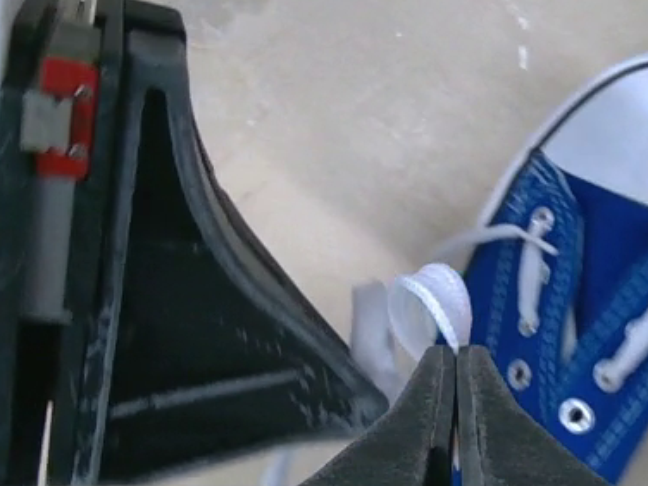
Pixel (238, 366): how much farther than pixel (57, 297)? (in inches)
1.4 inches

Quick check: how far is pixel (197, 178) from pixel (57, 297)? (in inches)
1.3 inches

For this image, determine the depth of pixel (197, 178). (in inches)
6.0 inches

Straight-line distance, pixel (638, 464) to pixel (609, 130)? (in inches)
4.8 inches

Tell me how far into the scene pixel (476, 409) sits, measured from the camera. (in inches)
4.1 inches

What is the depth value of pixel (52, 38)? (in inches)
5.2 inches

Given 16 inches, is pixel (638, 464) nearer the camera than that? (Y/N)
Y

Say the depth of pixel (609, 130). (in inches)
9.1 inches

